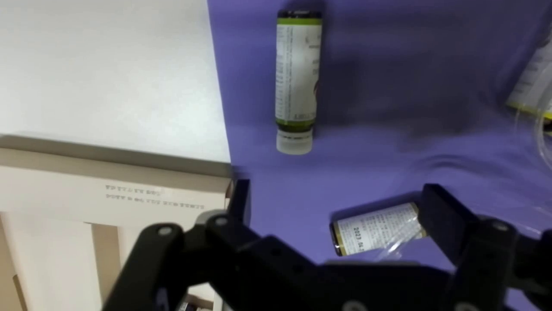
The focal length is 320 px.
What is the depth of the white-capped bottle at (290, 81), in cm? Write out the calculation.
Actual size ≈ 2.3 cm
Edges: (275, 81), (316, 83)
Apparent size = √((316 - 275)² + (83 - 81)²) = 41 px
Distance = focal length × actual size / apparent size = 320 × 2.3 / 41 = 18.0 cm
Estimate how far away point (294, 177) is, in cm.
22.0
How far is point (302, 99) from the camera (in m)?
0.175
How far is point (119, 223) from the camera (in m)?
0.207
